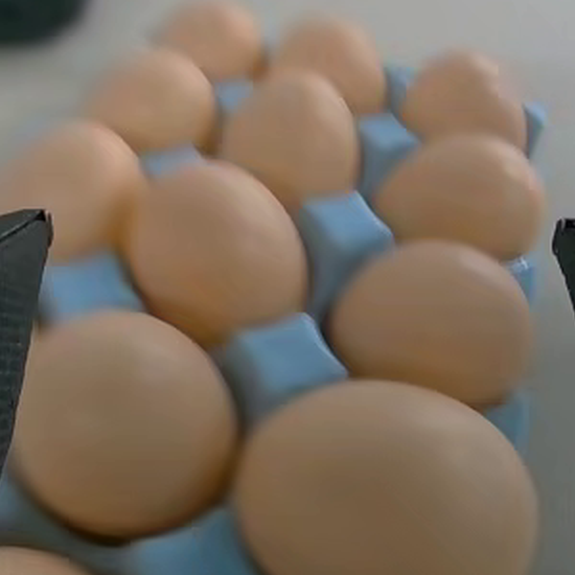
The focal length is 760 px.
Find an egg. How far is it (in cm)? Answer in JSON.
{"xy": [388, 506], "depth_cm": 11.8}
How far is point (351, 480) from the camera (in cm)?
12.1
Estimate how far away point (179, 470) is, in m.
0.13
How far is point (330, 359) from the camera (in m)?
0.16
